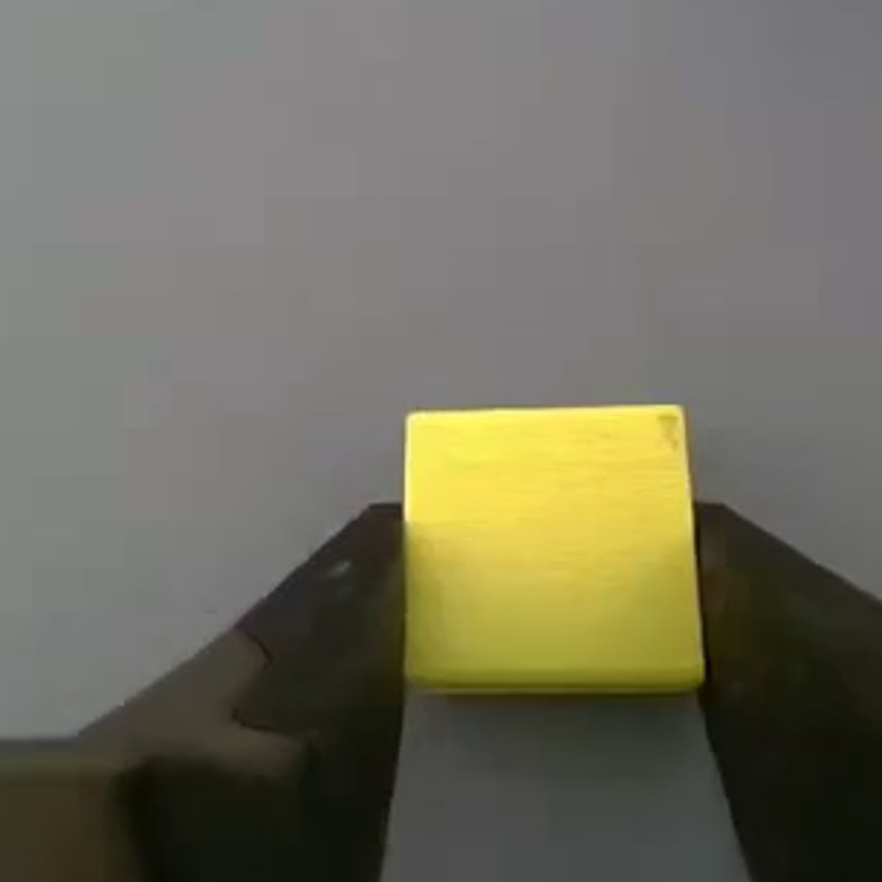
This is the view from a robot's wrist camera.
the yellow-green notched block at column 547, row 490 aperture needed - 2.9cm
